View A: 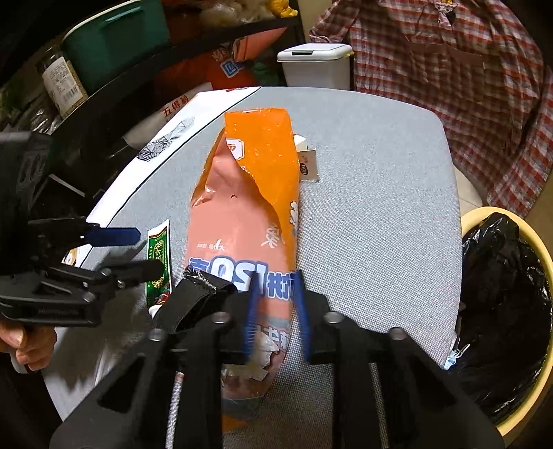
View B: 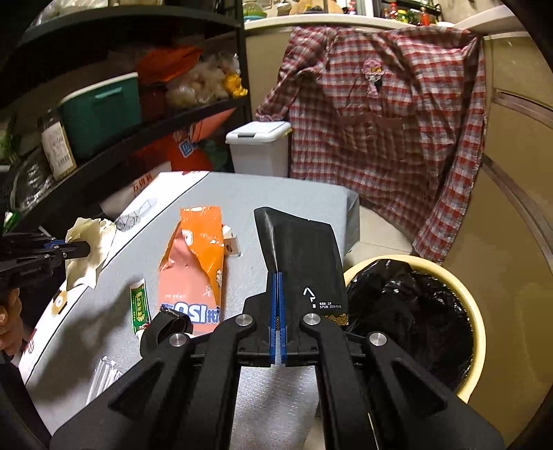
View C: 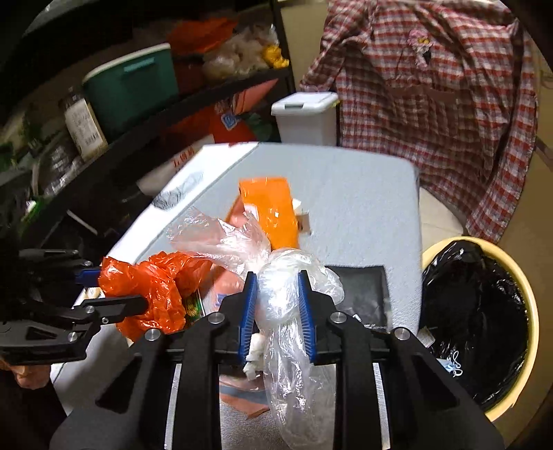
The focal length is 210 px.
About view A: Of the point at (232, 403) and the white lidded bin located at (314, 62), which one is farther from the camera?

The white lidded bin located at (314, 62)

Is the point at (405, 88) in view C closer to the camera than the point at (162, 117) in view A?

No

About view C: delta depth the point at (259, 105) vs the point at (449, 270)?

23.1 inches

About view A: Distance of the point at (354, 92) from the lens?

11.7 inches

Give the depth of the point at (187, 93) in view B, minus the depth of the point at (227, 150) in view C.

3.6 inches

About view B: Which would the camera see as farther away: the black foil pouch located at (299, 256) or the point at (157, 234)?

The point at (157, 234)

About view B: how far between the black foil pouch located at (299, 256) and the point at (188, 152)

26.8 inches

